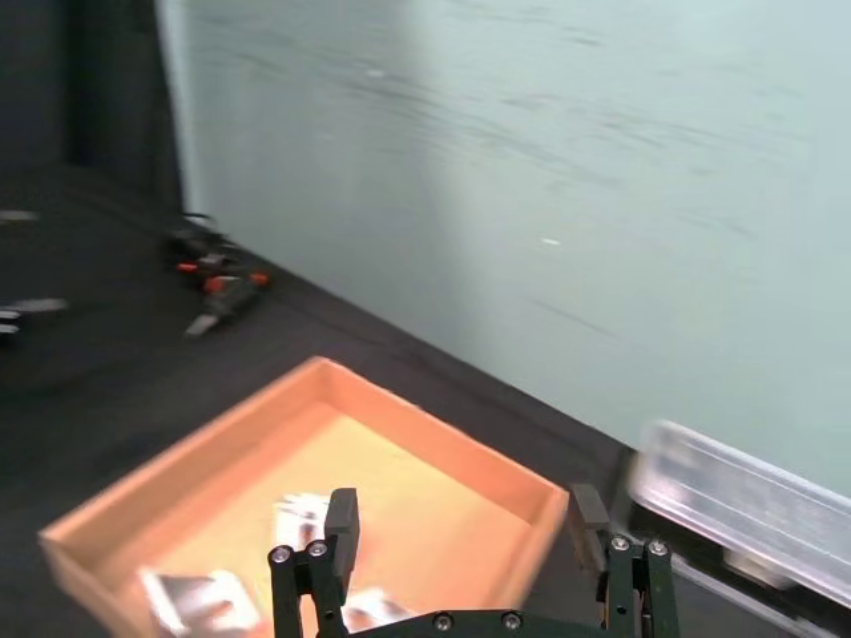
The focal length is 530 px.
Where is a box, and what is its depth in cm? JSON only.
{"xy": [459, 524], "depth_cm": 34.1}
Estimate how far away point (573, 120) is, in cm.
62.1
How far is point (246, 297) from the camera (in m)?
0.496
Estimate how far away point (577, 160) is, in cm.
63.5
